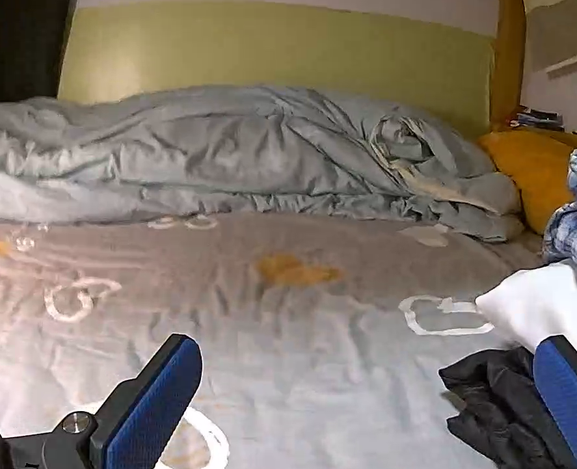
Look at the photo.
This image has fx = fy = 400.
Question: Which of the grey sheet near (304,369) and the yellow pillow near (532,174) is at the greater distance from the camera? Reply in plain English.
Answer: For the grey sheet near (304,369) versus the yellow pillow near (532,174), the deeper object is the yellow pillow.

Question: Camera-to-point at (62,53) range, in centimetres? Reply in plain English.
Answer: The point at (62,53) appears at a camera distance of 104.1 cm.

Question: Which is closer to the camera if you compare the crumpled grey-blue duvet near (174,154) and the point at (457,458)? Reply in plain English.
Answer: Of the crumpled grey-blue duvet near (174,154) and the point at (457,458), nearest the camera position is the point at (457,458).

